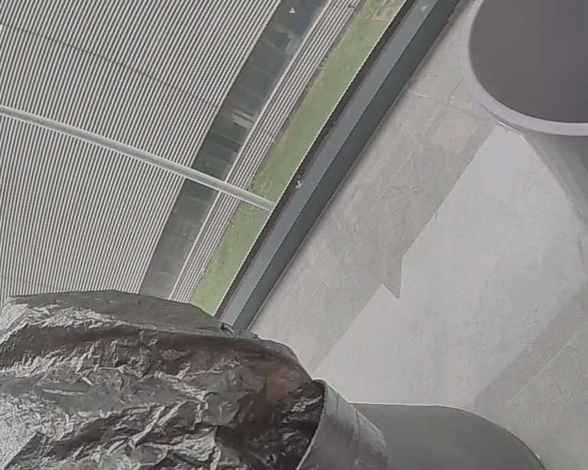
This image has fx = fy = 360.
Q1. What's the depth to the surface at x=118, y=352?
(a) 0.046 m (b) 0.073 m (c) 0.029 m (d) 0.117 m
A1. d

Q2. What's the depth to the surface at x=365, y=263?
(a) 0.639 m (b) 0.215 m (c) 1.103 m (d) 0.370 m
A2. a

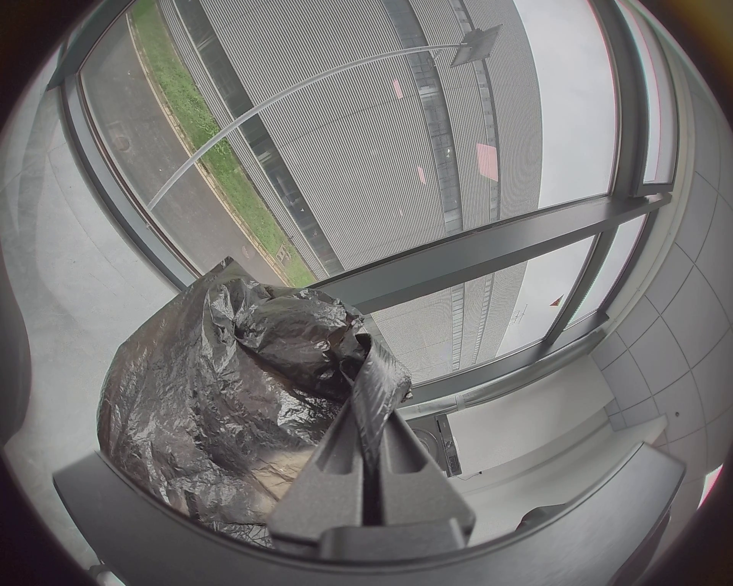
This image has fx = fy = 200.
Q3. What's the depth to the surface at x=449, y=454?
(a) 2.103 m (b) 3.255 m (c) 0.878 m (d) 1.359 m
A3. d

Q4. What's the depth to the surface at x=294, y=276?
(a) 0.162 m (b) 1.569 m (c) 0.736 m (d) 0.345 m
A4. c

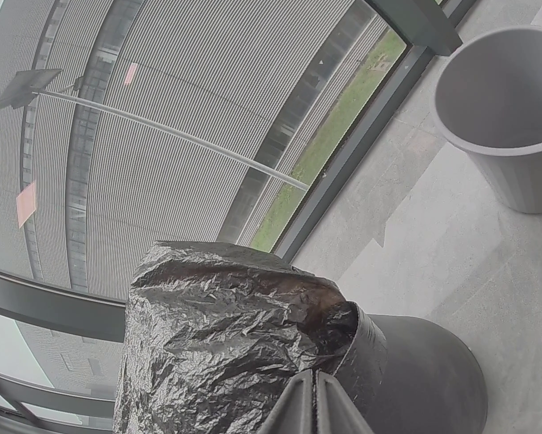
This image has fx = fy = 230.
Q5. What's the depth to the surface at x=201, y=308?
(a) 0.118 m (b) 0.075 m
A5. a

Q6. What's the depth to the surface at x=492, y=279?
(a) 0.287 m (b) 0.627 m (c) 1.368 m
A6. a

